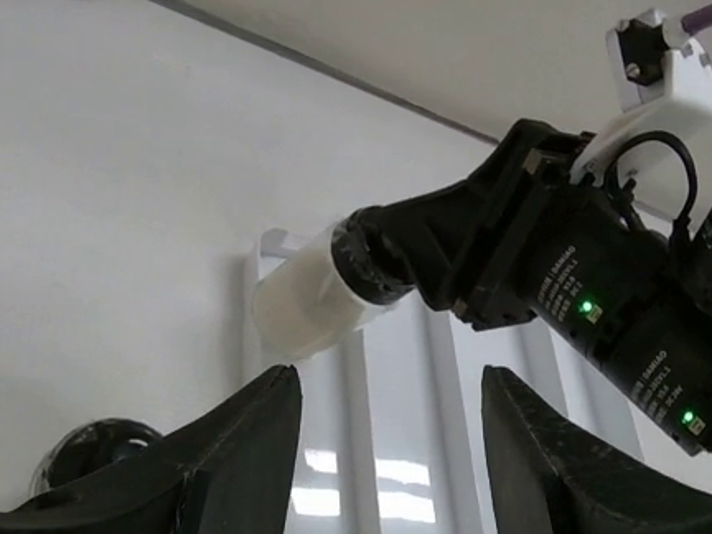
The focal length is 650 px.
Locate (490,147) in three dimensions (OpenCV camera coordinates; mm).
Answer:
(149, -132, 713)

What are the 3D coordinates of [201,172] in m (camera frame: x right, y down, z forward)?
(-0.119, -0.073, 0.523)

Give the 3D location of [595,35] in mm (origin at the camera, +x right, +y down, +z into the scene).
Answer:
(240, -231, 637)

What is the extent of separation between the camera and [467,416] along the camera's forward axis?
1.672 feet

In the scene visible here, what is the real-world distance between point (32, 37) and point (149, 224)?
0.581 feet

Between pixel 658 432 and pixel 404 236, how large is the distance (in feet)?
1.366

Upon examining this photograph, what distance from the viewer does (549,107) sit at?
712mm

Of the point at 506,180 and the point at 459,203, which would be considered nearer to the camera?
the point at 506,180

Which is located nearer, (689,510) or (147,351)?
(689,510)

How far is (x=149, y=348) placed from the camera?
1.416 ft

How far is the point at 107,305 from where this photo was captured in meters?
0.436

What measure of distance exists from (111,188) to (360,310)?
21.7 cm

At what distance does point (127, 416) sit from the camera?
40.5 cm

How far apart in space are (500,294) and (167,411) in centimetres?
23.9

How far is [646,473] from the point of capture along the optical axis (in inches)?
3.18

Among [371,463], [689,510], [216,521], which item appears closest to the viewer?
[689,510]

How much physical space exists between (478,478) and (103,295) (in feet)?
0.990

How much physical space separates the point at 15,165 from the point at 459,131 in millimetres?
443

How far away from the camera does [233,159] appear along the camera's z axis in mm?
545

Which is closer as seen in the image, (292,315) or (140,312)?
(292,315)

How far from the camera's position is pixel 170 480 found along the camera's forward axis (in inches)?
3.21

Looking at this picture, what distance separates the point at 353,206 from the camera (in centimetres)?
57.6

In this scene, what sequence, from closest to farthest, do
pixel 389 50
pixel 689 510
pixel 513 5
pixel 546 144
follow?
1. pixel 689 510
2. pixel 546 144
3. pixel 513 5
4. pixel 389 50
